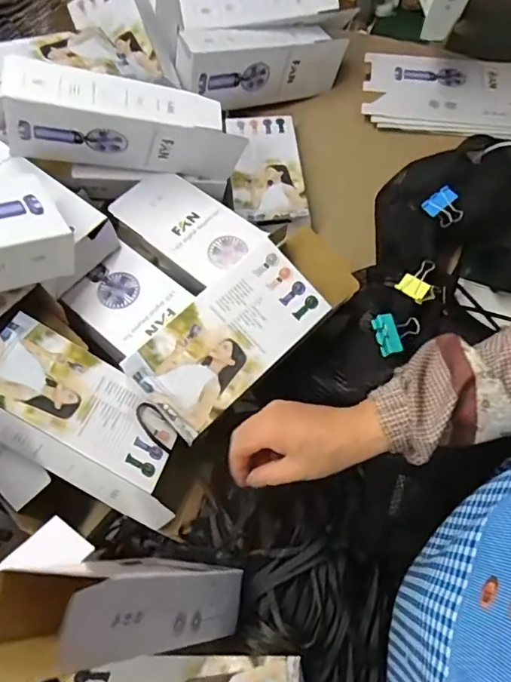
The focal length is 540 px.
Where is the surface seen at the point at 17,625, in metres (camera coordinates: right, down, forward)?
(-0.167, 0.200, 0.383)

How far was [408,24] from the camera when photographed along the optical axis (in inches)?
37.85

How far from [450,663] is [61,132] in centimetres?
58.2

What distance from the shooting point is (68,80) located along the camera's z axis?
0.553m

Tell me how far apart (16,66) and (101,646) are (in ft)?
1.713

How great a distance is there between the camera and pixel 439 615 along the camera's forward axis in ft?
1.081

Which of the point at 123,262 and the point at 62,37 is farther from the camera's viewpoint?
the point at 62,37

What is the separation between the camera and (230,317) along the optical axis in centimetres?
51.7

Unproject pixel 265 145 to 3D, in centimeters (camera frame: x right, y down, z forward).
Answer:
(1.4, -27.4, 76.3)

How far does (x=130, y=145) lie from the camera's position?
2.010 feet

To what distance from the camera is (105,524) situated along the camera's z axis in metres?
0.575

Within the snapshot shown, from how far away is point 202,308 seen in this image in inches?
20.22

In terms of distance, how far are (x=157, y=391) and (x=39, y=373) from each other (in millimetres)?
108

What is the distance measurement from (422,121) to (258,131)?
0.258 meters

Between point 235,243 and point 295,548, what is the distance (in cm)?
33.3

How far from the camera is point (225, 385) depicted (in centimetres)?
50.5

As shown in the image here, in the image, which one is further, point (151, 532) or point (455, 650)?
point (151, 532)

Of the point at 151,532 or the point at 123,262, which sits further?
the point at 123,262

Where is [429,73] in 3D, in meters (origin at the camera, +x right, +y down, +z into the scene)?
(0.277, -0.426, 0.867)

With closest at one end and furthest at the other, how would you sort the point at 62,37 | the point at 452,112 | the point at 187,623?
1. the point at 187,623
2. the point at 62,37
3. the point at 452,112

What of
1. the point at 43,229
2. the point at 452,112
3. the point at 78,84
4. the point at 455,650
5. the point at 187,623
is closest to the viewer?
the point at 455,650

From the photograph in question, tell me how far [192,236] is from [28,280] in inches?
7.78

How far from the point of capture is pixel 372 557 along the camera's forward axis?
1.688ft
